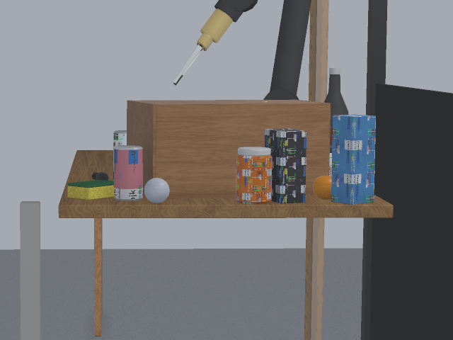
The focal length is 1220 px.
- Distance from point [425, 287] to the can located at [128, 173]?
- Around 1.17 meters
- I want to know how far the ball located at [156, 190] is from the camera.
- Around 2.72 meters
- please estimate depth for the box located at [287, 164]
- Around 2.76 meters
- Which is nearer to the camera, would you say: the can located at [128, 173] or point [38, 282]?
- The can located at [128, 173]
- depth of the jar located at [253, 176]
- Around 2.73 meters
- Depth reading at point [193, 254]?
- Around 7.32 meters
